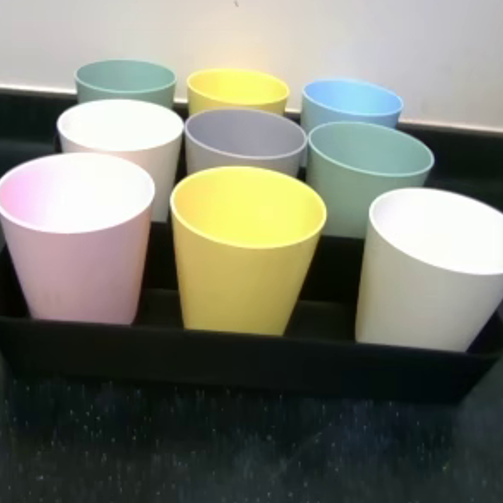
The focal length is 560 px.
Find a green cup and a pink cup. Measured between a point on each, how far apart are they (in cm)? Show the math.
Green cup: at (375, 146), depth: about 36.7 cm
Pink cup: at (72, 198), depth: about 29.5 cm
Difference across the image: about 18.5 cm
Depth difference = 36.7 - 29.5 = 7.2 cm
Total distance = sqrt(difference across the image^2 + depth difference^2) = sqrt(18.5^2 + 7.2^2) = 19.9 cm
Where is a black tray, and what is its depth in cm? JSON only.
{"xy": [309, 361], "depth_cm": 26.4}
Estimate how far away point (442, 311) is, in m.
0.249
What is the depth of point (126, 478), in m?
0.240
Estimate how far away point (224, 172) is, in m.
0.295
